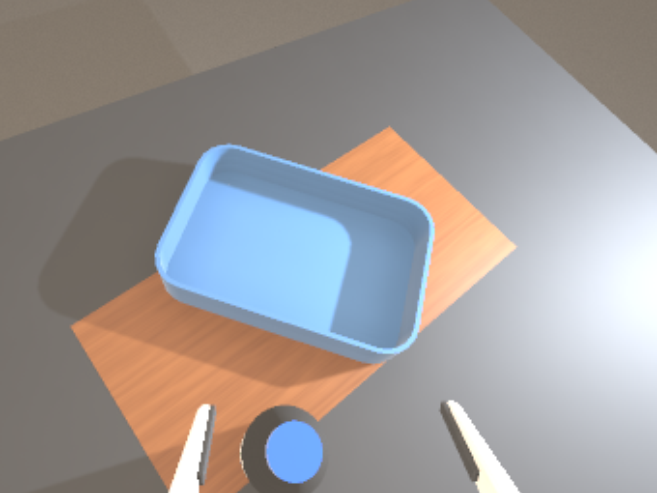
<question>Gripper needs to face the bottle. What's the shift across and up/down?
[A] left: 12 mm / down: 90 mm
[B] left: 12 mm / up: 90 mm</question>
<answer>A</answer>
<question>How much more forward travel do the fingers need to be level with the bottle?
[A] 59 mm
[B] 118 mm
[C] 30 mm</question>
<answer>A</answer>
<question>Is the tray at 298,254 on the gripper's line, within 40 mm?
[A] Yes
[B] No</question>
<answer>B</answer>
<question>In which direction and by how much should the end effector translate sideways to align with the spot at 389,389?
[A] left: 87 mm
[B] right: 87 mm</question>
<answer>B</answer>
<question>In this wrist-cam shot, is the spot at 545,389 on the left or the right side of the fingers?
[A] right
[B] left</question>
<answer>A</answer>
